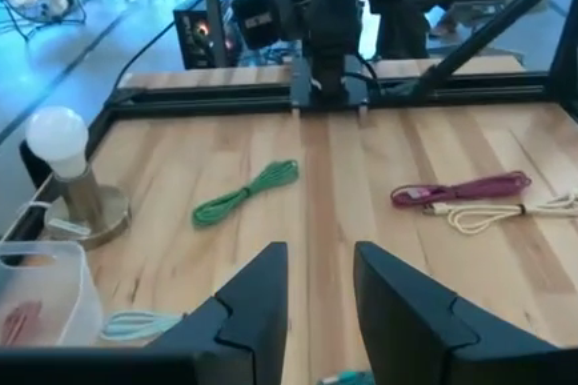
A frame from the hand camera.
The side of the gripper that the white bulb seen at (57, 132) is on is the left.
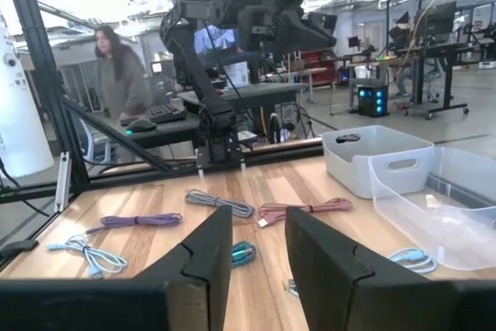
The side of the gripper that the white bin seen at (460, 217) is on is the right.
